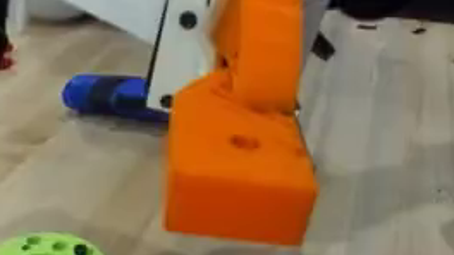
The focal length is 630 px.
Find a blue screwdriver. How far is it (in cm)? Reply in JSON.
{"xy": [110, 95], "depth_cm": 59.9}
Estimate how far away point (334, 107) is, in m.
0.657
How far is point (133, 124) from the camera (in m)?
0.611
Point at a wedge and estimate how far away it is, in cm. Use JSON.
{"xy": [241, 159], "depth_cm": 16.1}
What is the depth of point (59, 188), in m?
0.514
